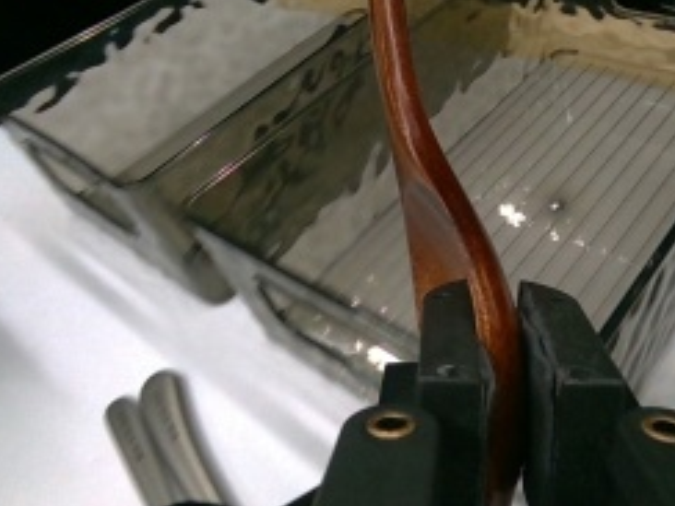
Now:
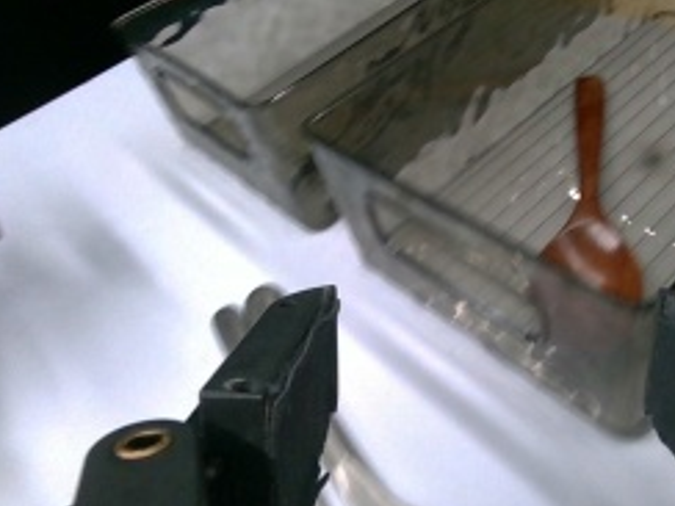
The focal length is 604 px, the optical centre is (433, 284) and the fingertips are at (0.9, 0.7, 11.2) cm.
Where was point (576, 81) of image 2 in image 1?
[480, 125]
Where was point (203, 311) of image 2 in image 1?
[96, 403]
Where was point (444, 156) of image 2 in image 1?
[346, 215]
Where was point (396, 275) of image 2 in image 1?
[300, 351]
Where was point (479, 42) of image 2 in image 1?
[373, 97]
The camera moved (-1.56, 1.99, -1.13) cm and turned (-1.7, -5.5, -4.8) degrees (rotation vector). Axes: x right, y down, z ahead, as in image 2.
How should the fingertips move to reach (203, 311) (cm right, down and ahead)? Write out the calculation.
In image 1: (96, 403)
Lens distortion: small
With the camera's turn undone = (96, 403) rotated by (1.7, 5.5, 4.8) degrees = (162, 355)
Parallax in y = 355 − 311 = 44 px
Pixels from centre = 355 − 284 = 71 px
Depth = (focal length × move down − pixels from centre × move ahead) / parallax = (604 × 1.99 − 71 × (-1.13)) / 44 = (1201.96 − (-80.23)) / 44 = 1282.19 / 44 = 29.1 cm
Right of the camera = (x − centre x) × depth / focal length = (203 − 433) × 29.1 / 604 = -11.1 cm
Down from the camera = (y − centre y) × depth / focal length = (311 − 284) × 29.1 / 604 = 1.3 cm
From the fingertips = (right, down, depth) − fingertips = (-11.1, 1.3, 29.1) − (0.9, 0.7, 11.2) = (-12.0, 0.6, 17.9) cm
Between the fingers? no
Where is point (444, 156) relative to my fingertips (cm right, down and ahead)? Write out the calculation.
In image 1: (346, 215)
Lens distortion: small
With the camera's turn undone = (346, 215) rotated by (1.7, 5.5, 4.8) degrees = (411, 193)
Parallax in y = 193 − 156 = 37 px
Pixels from centre = 193 − 284 = -91 px
Depth = (focal length × move down − pixels from centre × move ahead) / parallax = (604 × 1.99 − (-91) × (-1.13)) / 37 = (1201.96 − 102.83) / 37 = 1099.13 / 37 = 29.7 cm
Right of the camera = (x − centre x) × depth / focal length = (444 − 433) × 29.7 / 604 = 0.5 cm
Down from the camera = (y − centre y) × depth / focal length = (156 − 284) × 29.7 / 604 = -6.3 cm
From the fingertips = (right, down, depth) − fingertips = (0.5, -6.3, 29.7) − (0.9, 0.7, 11.2) = (-0.4, -7.0, 18.5) cm
Between the fingers? no
